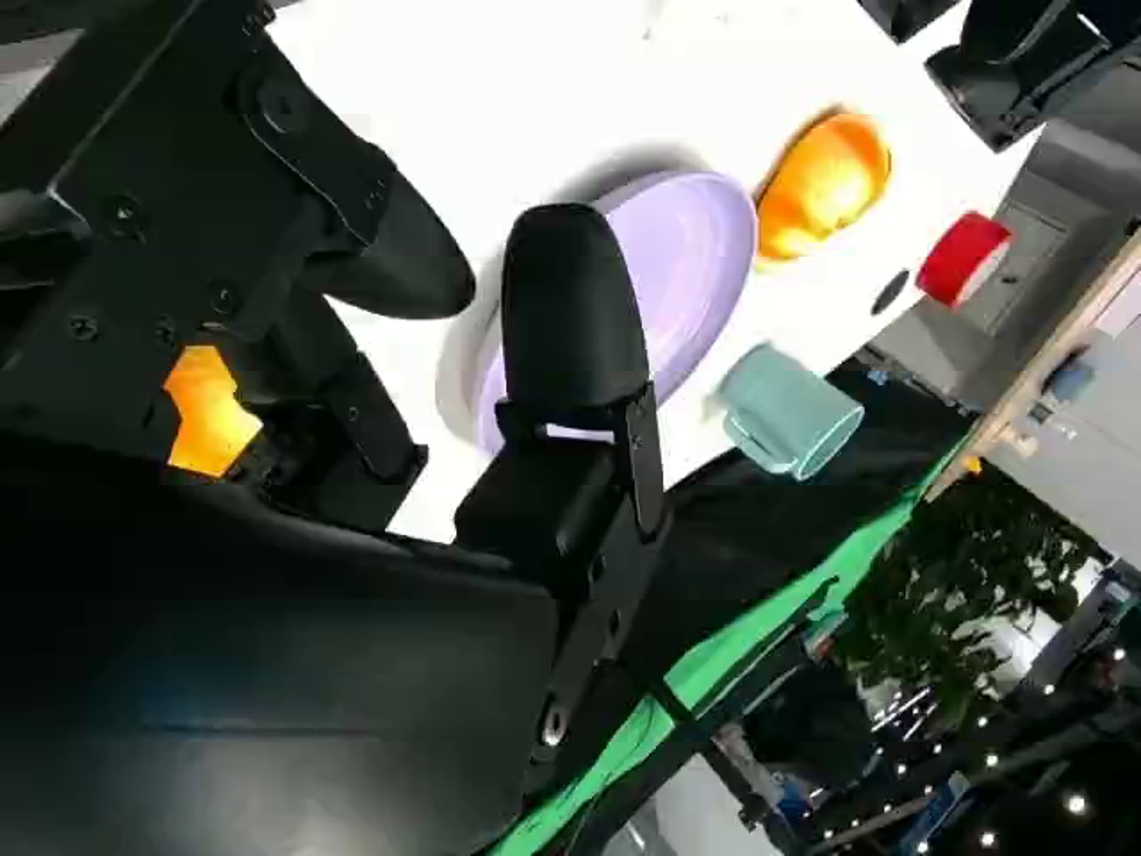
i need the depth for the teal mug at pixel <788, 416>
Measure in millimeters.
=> 547 mm.
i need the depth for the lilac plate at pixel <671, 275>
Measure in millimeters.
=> 395 mm.
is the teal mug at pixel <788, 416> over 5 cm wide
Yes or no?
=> Yes.
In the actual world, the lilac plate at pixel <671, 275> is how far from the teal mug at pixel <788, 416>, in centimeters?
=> 20.5 cm.
